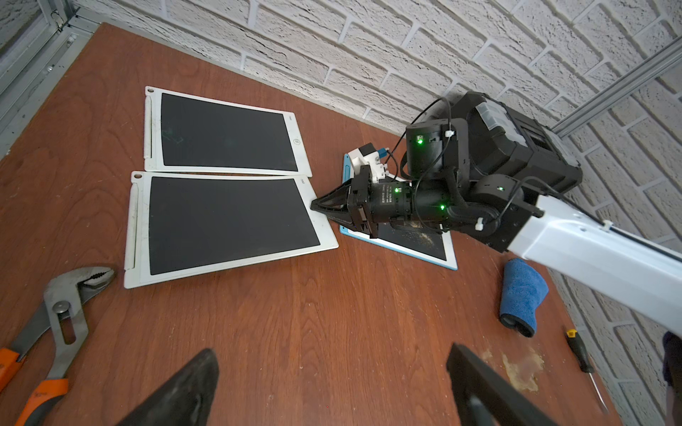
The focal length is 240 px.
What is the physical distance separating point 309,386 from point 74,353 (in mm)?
234

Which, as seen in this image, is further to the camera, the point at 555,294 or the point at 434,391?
the point at 555,294

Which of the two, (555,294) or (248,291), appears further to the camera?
(555,294)

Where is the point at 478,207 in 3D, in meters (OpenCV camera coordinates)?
(0.166, -0.013, 0.277)

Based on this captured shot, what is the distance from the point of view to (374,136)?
597 mm

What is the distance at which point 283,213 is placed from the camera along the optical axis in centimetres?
38.4

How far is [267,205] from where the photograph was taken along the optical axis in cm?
37.7

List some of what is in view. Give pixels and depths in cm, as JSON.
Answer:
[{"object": "folded blue cloth", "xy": [523, 294], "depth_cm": 49.5}, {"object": "blue-edged tablet", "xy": [423, 239], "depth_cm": 49.9}]

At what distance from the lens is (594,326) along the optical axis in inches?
23.34

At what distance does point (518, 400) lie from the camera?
0.07m

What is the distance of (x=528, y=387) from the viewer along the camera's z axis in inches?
17.58

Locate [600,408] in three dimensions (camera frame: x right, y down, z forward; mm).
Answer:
(565, 376, 508)

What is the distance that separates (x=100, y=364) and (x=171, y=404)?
251mm

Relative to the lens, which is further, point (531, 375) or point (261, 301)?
point (531, 375)

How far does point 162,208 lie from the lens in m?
0.31

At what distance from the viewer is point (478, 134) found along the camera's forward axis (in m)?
0.51

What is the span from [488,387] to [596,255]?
0.895 ft

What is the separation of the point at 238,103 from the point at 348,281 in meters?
0.37
